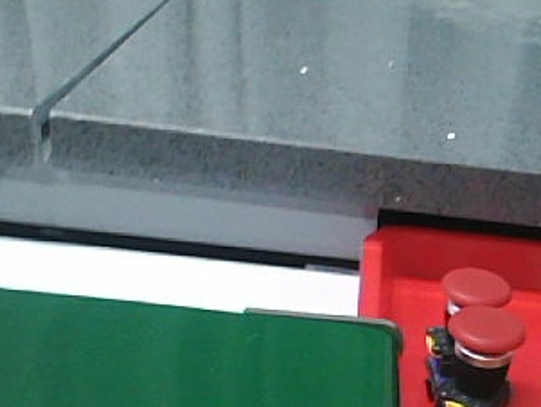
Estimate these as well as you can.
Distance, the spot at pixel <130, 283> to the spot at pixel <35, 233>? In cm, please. 9.1 centimetres.
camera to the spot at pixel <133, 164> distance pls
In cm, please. 60.1 centimetres.
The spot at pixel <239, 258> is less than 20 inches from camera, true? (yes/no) No.
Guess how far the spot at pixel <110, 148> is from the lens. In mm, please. 598 millimetres.
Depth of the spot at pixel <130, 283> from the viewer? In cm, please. 60.0 centimetres.
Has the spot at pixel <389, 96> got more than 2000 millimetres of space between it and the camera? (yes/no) No.
